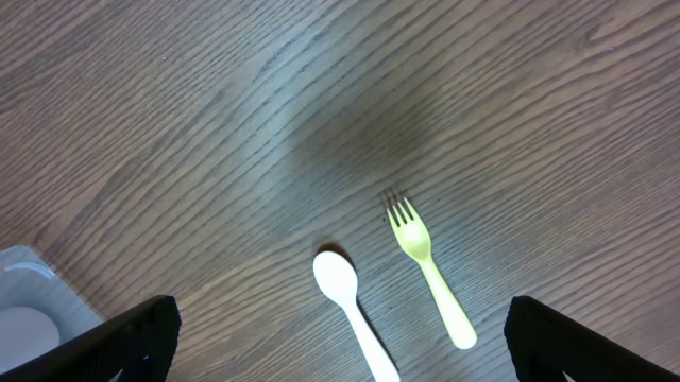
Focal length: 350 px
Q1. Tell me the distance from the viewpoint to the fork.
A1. Approximately 28.0 cm.

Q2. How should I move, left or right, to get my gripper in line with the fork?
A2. Right.

